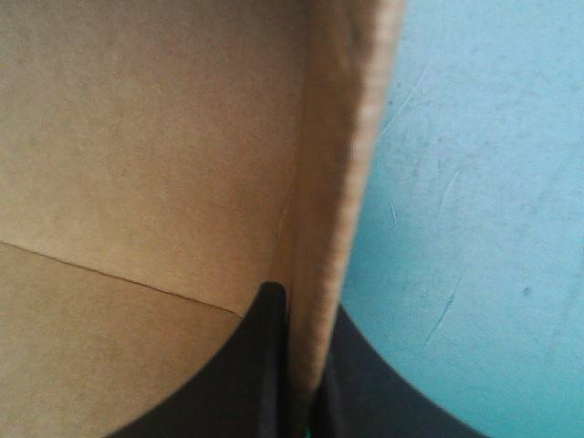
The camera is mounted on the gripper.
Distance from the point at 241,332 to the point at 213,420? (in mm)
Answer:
30mm
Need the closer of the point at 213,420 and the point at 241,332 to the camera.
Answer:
the point at 213,420
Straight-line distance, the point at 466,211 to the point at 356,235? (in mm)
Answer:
56mm
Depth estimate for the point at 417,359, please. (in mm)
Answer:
234mm
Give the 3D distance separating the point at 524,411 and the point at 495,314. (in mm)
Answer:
50mm
